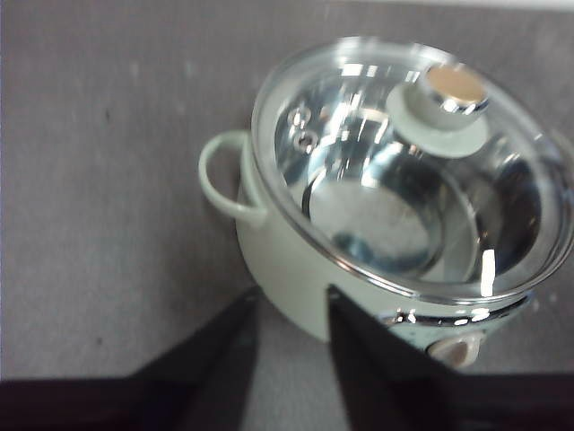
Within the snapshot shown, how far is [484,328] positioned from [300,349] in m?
0.15

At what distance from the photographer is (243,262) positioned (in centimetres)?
37.4

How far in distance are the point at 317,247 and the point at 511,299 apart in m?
0.12

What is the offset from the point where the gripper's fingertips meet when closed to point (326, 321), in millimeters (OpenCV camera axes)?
(23, 48, 158)

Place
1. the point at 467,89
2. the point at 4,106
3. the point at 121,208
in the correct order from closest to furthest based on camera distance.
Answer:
the point at 467,89
the point at 121,208
the point at 4,106

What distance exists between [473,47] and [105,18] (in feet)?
1.70

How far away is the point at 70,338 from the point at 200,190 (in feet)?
0.56

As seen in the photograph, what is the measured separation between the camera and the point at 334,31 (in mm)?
579

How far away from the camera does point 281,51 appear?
1.763ft

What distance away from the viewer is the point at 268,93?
0.983 feet

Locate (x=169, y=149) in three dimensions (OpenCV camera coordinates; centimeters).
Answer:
(-13.0, -7.0, 42.7)

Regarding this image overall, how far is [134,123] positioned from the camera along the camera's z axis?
438mm

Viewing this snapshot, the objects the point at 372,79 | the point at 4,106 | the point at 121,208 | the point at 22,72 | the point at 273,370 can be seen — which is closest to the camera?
the point at 273,370

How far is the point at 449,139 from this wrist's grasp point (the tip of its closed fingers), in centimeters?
16.8

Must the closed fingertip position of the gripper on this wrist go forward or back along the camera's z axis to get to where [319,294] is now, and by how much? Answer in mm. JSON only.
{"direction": "forward", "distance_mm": 136}

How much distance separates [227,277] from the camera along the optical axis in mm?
363

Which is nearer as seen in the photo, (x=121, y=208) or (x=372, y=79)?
(x=372, y=79)

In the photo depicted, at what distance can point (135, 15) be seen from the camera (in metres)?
0.53

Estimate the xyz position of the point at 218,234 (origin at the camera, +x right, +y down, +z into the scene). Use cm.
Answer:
(-7.1, 1.8, 38.5)

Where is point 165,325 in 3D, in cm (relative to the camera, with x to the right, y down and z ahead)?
(-10.5, 8.9, 33.3)

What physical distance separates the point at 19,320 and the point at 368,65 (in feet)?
1.14

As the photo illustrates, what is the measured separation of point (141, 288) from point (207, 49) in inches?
12.70

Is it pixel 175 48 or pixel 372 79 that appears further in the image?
pixel 175 48

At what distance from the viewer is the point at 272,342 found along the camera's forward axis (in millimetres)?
340

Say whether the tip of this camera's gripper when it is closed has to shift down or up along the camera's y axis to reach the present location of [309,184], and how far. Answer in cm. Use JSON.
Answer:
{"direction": "up", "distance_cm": 5.6}

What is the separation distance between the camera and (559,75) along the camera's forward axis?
0.61m

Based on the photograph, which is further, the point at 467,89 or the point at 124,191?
the point at 124,191
